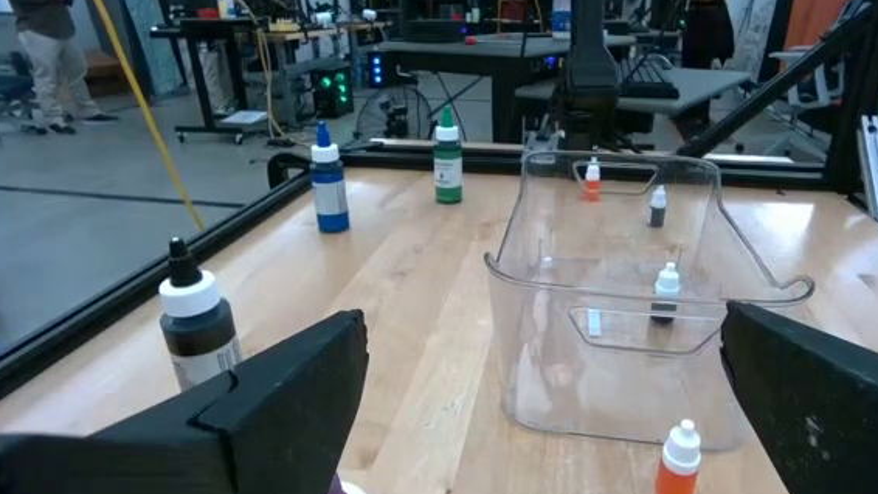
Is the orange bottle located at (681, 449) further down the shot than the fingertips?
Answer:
yes
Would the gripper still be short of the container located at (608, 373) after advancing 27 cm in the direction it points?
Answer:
no
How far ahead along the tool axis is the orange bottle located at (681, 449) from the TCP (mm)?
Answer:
88 mm
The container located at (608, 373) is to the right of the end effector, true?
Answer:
yes
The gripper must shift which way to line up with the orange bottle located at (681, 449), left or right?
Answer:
right
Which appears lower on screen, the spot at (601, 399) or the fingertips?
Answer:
the spot at (601, 399)
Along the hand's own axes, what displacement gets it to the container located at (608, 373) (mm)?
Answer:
53 mm to the right, then 115 mm down, then 140 mm forward
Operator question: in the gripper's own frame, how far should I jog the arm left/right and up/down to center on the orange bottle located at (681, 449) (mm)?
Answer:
77 mm to the right, then 121 mm down
